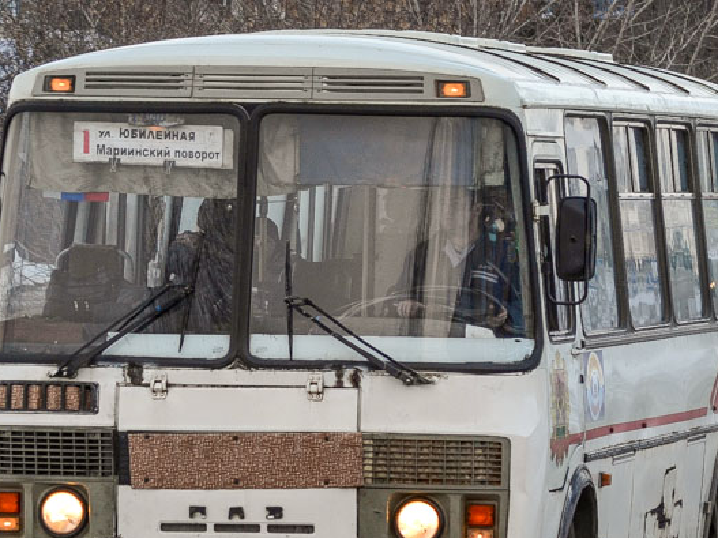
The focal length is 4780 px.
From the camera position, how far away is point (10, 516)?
54.5 feet

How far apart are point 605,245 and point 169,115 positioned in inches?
108

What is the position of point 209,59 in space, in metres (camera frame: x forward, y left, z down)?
(17.06, 0.54, -0.75)

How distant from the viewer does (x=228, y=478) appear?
1633cm

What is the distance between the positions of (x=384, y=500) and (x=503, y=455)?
17.0 inches

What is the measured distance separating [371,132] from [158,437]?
4.54 feet

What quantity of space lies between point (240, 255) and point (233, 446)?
75cm

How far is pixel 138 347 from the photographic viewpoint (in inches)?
655

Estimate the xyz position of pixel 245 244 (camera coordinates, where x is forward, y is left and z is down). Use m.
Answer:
(16.71, 0.40, -0.09)

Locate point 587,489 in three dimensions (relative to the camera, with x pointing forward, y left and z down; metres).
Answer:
(18.01, -0.86, 0.83)

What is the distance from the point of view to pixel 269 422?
1633cm

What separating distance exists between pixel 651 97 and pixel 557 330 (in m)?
4.29

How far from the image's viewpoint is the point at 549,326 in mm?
16794

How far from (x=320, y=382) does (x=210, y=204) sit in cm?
88

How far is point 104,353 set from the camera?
16.6 m

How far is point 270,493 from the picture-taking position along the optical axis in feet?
53.5

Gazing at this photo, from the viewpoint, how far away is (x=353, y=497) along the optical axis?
1628 centimetres

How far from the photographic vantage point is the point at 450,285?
16.7m
